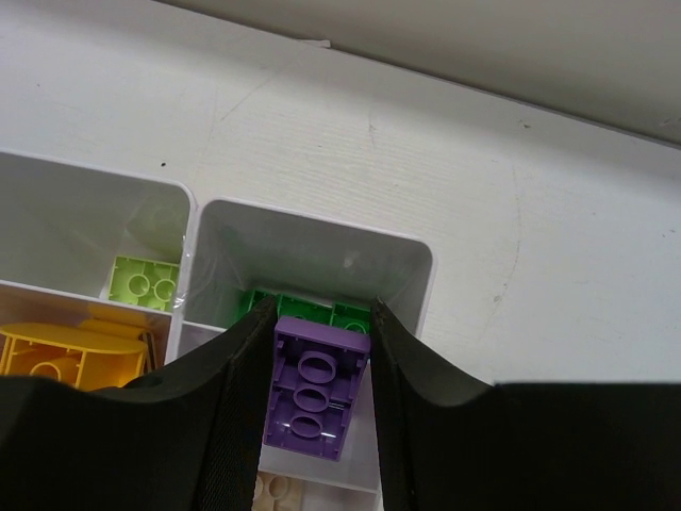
### Q: how far are the fingertips from the purple lego? Reply in plain English.
approx 2.0 cm

